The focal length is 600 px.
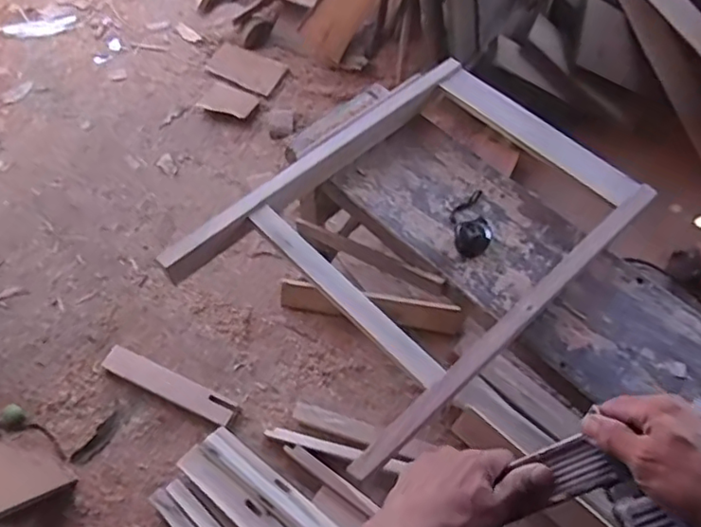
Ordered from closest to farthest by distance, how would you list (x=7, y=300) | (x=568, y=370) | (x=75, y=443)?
(x=568, y=370) < (x=75, y=443) < (x=7, y=300)

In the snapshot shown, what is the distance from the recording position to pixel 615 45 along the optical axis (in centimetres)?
188.4

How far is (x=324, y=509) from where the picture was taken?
1.281 meters

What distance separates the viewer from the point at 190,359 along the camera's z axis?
1520 millimetres

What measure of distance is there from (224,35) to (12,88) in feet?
2.412

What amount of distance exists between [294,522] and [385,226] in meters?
0.648

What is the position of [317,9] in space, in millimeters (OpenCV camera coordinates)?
(-108, -838, 1975)

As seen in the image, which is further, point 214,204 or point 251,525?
point 214,204

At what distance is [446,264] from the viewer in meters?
1.082

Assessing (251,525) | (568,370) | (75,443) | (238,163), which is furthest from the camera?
(238,163)

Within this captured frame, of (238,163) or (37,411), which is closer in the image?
(37,411)

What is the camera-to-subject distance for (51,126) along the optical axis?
6.346 feet

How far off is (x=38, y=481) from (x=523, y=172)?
1441 mm

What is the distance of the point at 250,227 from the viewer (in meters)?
1.072

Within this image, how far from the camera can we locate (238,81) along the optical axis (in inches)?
79.31

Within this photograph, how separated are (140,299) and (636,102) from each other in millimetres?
1574

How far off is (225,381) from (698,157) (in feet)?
5.181

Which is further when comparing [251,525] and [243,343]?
[243,343]

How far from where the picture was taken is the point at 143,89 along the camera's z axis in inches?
80.30

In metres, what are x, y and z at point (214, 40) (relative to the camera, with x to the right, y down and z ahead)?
(-0.482, -0.790, 2.124)

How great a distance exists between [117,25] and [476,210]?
172.2cm

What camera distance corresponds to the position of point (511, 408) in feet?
4.609

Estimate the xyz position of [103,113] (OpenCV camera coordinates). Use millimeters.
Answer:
(-813, -494, 1974)
